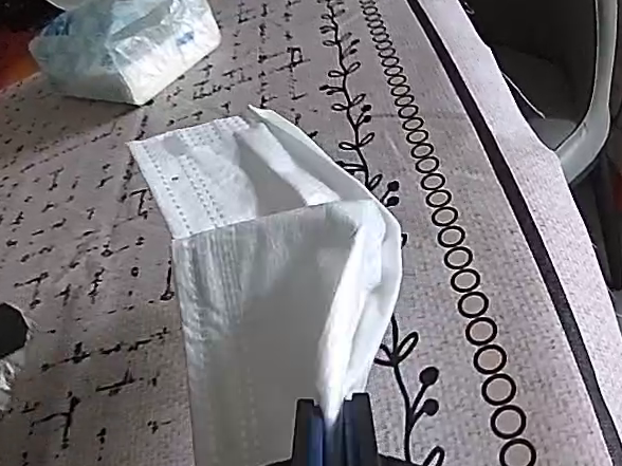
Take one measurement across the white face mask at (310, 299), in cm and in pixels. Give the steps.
Physical size ~ 5.1 cm
Endpoints: (182, 324), (400, 282)
Size in the image = sqrt((400 - 182)**2 + (324 - 282)**2) = 222 px
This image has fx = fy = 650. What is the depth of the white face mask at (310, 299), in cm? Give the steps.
Distance = focal length * physical size / size in the image = 650 * 5.1 / 222 = 14.9 cm
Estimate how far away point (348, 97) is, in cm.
33.8
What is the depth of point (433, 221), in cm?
24.8
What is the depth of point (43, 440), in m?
0.231
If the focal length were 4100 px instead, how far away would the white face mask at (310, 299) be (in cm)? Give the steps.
Distance = focal length * physical size / size in the image = 4100 * 5.1 / 222 = 94.2 cm
